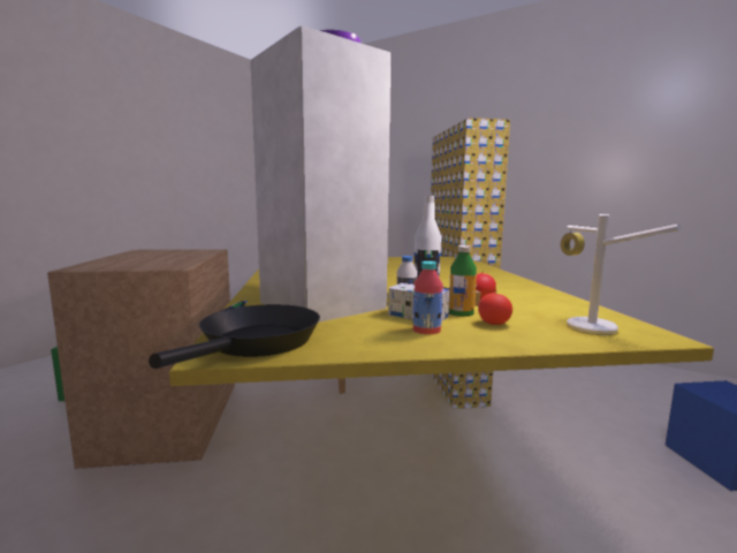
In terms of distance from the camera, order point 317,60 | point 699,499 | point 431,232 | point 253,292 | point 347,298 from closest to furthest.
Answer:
point 317,60, point 347,298, point 431,232, point 253,292, point 699,499

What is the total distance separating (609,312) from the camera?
1066mm

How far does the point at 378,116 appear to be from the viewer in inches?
38.64

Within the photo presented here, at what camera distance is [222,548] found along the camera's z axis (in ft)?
4.220

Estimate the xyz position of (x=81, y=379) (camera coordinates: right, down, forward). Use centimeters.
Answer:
(-114.0, 40.9, 159.8)

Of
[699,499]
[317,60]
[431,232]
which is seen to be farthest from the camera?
[699,499]

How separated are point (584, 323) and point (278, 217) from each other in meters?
0.766

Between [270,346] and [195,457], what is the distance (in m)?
1.302

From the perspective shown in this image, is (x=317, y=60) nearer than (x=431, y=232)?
Yes

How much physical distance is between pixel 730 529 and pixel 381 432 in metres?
1.310

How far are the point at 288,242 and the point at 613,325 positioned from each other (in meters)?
0.771

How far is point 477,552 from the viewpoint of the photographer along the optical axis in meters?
1.281

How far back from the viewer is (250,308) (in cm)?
92.9

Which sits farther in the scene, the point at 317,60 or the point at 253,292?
the point at 253,292

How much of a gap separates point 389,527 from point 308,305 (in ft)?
3.047

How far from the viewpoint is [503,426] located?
2002 mm

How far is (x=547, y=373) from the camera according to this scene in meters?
2.630

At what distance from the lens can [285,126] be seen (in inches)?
36.33

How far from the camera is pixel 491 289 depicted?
116.1cm

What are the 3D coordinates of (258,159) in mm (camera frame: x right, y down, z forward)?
(-288, -306, 1055)

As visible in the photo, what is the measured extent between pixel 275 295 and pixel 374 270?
26.9 centimetres

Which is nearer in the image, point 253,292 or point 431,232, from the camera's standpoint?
point 431,232

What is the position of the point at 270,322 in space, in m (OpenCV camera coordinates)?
(-0.227, 0.105, 0.929)
